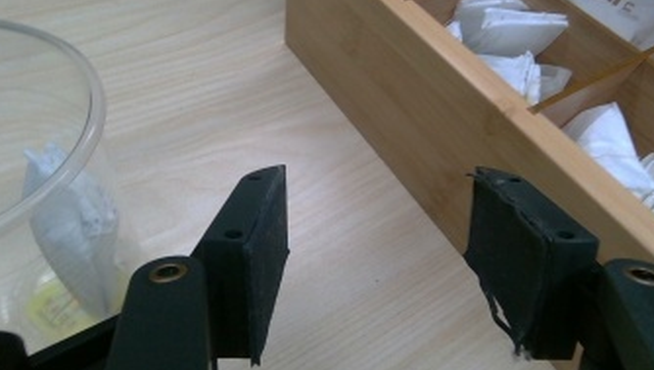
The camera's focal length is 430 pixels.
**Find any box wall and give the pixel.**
420,92

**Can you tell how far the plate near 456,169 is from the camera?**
plate not visible

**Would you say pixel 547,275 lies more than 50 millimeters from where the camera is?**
yep

